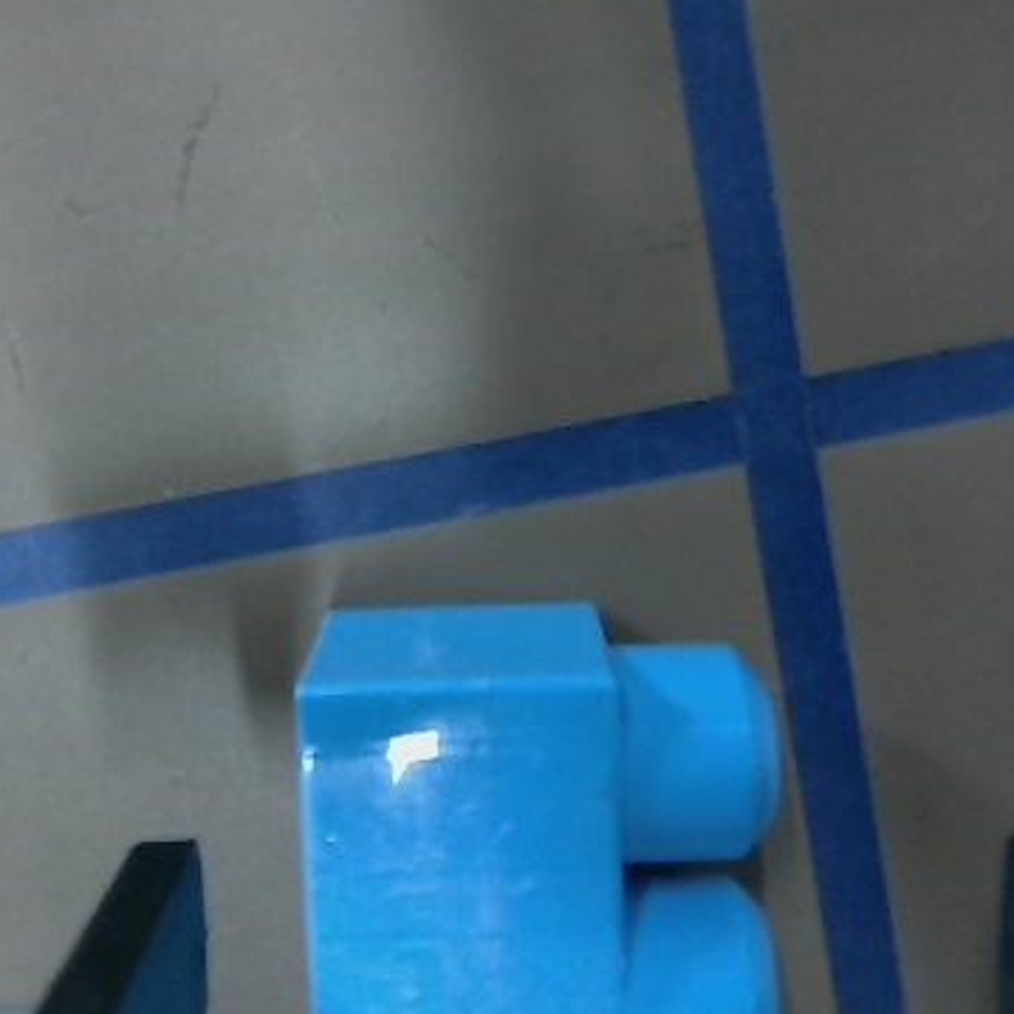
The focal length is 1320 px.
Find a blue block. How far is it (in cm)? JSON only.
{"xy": [498, 761], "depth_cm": 15.2}
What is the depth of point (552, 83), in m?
0.176
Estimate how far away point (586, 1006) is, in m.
0.158
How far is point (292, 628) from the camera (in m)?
0.187
